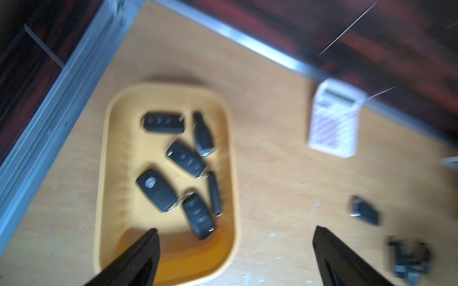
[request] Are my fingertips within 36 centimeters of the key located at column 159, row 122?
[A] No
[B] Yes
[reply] [B] Yes
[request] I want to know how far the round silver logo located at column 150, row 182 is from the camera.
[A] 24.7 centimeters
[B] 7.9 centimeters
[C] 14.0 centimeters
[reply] [A] 24.7 centimeters
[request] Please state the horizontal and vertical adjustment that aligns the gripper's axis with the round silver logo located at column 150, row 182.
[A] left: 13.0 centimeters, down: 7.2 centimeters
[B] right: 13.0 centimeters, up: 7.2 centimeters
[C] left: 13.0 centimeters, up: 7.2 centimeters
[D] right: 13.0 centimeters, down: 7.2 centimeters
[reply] [A] left: 13.0 centimeters, down: 7.2 centimeters
